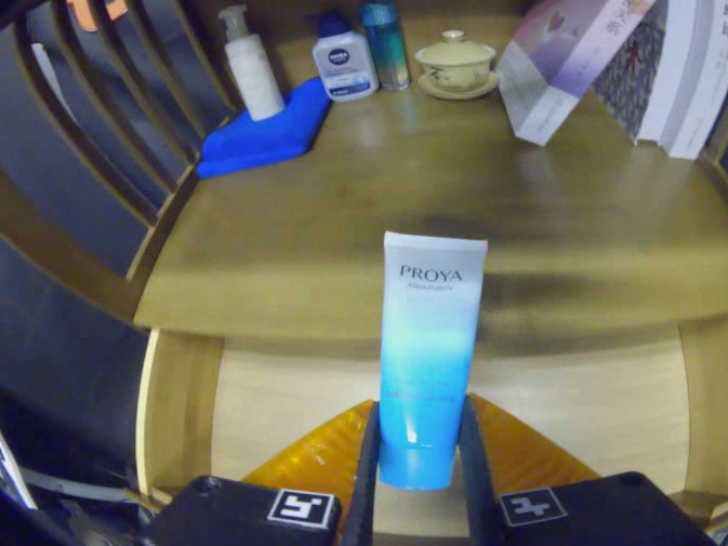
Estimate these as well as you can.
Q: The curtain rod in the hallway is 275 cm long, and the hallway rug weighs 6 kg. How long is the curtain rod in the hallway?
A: The curtain rod in the hallway is 275 cm long.
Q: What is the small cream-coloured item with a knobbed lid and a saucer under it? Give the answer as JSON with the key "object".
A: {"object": "lidded tea bowl"}
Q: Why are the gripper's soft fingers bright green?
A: They aren't green; the gripper's fingers are orange.
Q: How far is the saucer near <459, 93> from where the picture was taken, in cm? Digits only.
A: 30.1
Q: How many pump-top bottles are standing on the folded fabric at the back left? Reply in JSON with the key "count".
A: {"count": 1}
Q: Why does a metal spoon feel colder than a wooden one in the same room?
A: Metal conducts heat away from your hand faster than wood does, so it feels colder even at the same temperature.
